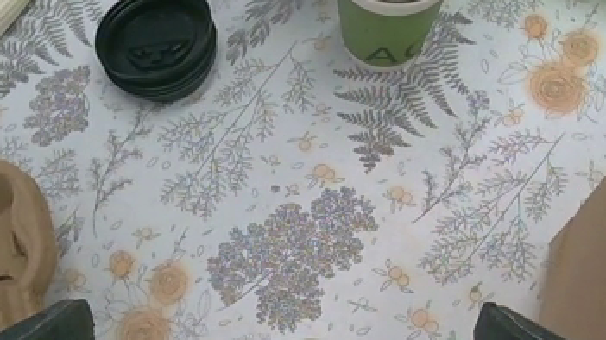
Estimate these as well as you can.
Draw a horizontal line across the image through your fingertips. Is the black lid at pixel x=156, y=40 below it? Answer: No.
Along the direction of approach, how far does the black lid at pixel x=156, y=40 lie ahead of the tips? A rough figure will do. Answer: I'd say 0.37 meters.
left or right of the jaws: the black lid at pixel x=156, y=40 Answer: I'd say left.
